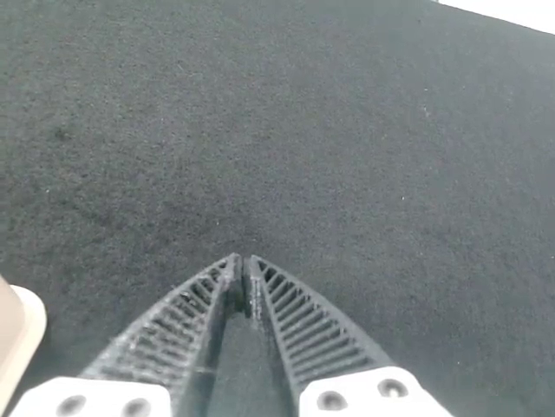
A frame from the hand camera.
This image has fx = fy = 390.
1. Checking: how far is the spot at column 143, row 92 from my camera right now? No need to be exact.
Seen from the camera, the spot at column 143, row 92 lies at a depth of 25 centimetres.
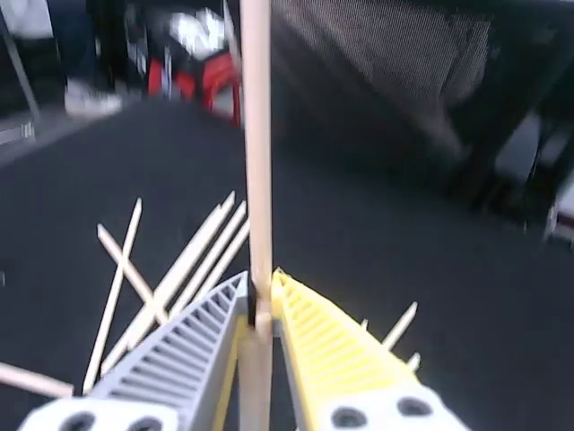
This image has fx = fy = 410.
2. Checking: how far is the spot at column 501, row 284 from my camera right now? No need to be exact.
Seen from the camera, the spot at column 501, row 284 lies at a depth of 40 centimetres.
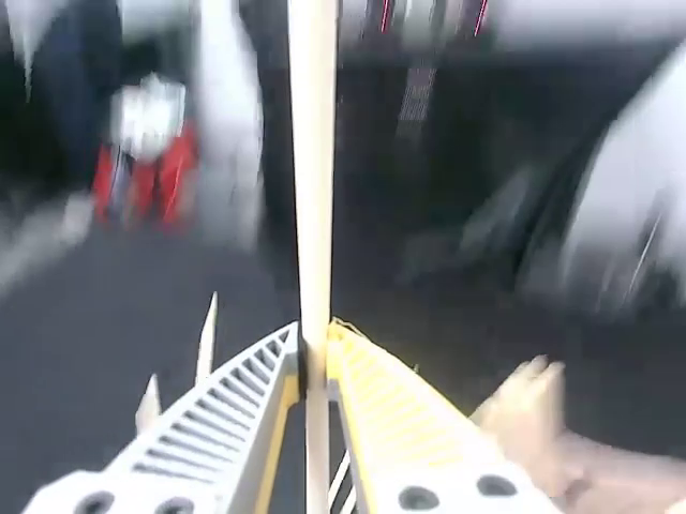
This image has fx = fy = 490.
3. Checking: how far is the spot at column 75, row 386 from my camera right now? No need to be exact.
Seen from the camera, the spot at column 75, row 386 lies at a depth of 44 centimetres.
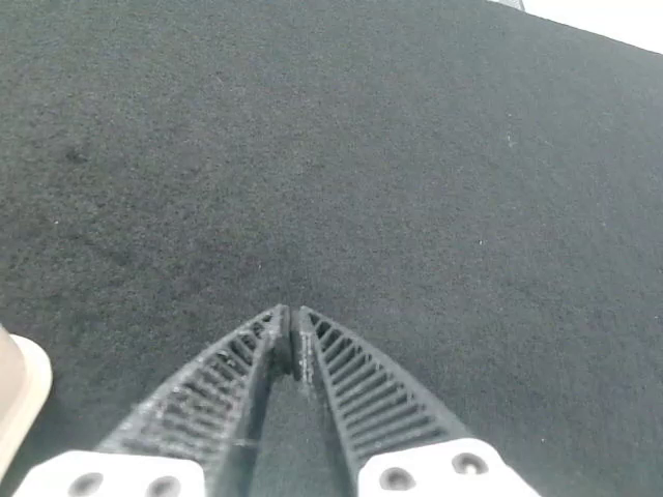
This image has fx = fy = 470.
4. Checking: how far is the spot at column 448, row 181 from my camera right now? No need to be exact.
Seen from the camera, the spot at column 448, row 181 lies at a depth of 27 centimetres.
